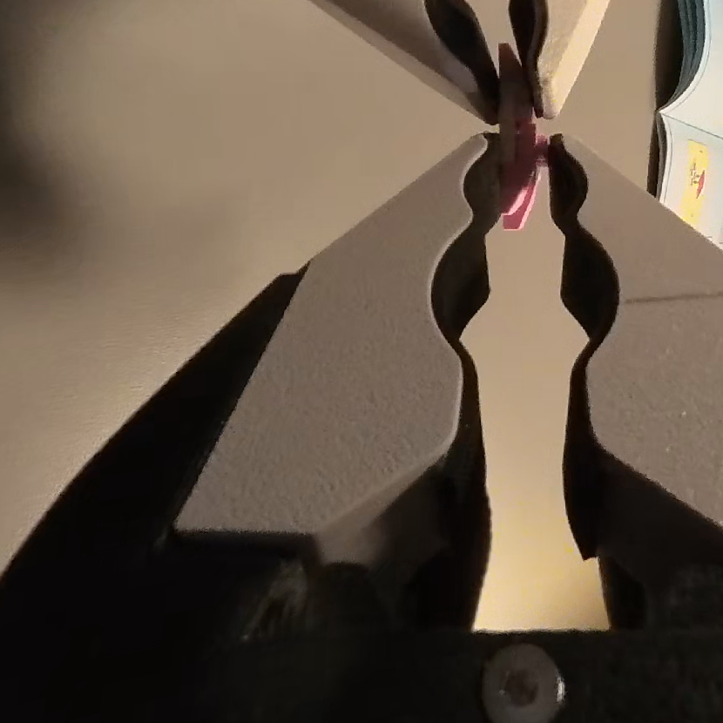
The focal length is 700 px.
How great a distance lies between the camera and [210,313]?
161mm

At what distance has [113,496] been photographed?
0.080m

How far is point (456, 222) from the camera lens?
0.104 metres

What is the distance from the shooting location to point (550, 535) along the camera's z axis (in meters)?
0.294

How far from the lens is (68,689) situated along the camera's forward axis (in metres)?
0.068

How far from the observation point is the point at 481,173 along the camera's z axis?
0.115 meters

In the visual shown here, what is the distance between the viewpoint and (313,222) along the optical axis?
17.3 centimetres

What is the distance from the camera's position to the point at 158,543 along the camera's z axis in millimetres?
75

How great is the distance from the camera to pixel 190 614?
0.229ft
